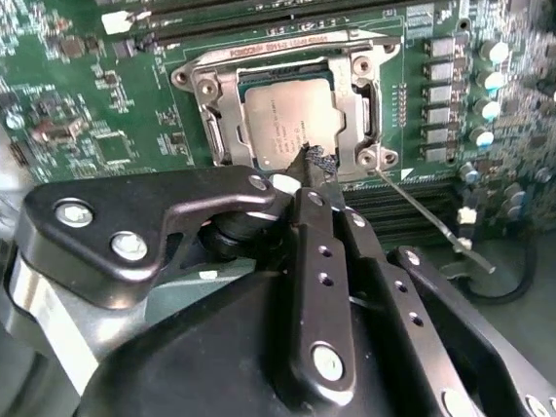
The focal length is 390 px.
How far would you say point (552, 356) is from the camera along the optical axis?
0.555ft

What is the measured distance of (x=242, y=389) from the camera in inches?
2.42

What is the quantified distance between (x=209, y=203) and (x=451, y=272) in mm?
167

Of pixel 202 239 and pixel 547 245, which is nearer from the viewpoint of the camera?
pixel 202 239

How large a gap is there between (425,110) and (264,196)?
11.2 centimetres

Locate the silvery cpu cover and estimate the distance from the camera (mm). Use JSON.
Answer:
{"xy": [353, 111], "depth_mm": 175}

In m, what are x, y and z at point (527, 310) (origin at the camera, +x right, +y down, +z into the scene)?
(0.124, 0.050, 0.189)

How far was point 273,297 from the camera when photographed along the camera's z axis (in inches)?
3.22

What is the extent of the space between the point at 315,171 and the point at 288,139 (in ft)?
0.154

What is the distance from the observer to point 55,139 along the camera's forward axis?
0.180 m

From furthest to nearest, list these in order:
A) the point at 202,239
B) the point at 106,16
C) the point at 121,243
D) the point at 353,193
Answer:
the point at 353,193
the point at 106,16
the point at 202,239
the point at 121,243

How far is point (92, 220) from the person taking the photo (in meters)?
0.072

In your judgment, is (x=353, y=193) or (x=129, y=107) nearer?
(x=129, y=107)

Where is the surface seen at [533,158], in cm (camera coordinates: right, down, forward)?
(13.3, -2.6, 19.6)

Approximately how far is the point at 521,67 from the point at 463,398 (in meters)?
0.161

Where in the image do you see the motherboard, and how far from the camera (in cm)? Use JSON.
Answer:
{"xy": [70, 111], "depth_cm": 18.5}

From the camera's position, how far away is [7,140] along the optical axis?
0.691 ft

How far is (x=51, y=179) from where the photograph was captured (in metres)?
0.208

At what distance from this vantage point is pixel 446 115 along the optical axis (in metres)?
0.176
